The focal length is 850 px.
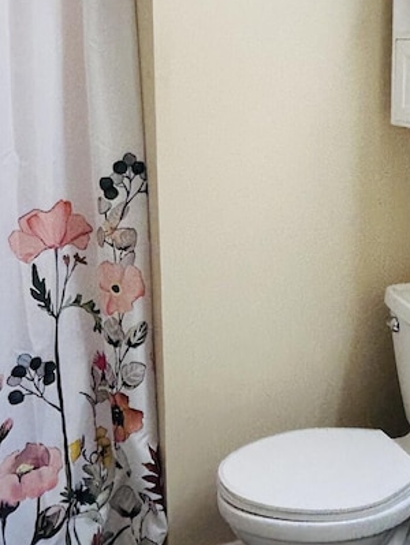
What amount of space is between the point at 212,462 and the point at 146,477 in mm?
170

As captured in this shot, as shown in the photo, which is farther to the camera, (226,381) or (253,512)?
(226,381)

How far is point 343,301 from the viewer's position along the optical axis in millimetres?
2284

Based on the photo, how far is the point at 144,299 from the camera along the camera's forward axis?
2.16 m

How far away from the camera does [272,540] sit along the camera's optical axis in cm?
185

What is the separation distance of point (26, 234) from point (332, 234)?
780 mm

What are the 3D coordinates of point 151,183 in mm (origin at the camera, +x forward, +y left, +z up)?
(2073, 132, 218)

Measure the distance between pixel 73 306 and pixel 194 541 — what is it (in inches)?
27.0

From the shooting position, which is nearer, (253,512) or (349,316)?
(253,512)

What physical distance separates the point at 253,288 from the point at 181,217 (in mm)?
276

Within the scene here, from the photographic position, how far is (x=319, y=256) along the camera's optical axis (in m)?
2.22

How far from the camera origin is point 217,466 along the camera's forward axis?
2219mm

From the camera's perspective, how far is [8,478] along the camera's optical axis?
222 centimetres

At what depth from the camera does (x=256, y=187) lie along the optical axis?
82.8 inches

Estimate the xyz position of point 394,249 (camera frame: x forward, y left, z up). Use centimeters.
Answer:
(231, -52, 6)

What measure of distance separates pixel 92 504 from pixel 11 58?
1.18 meters

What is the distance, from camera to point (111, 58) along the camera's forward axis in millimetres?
2030

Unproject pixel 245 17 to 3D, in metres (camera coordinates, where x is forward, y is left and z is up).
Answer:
(1.98, -0.10, 0.61)

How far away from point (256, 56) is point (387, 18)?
0.39 meters

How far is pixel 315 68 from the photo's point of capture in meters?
2.09
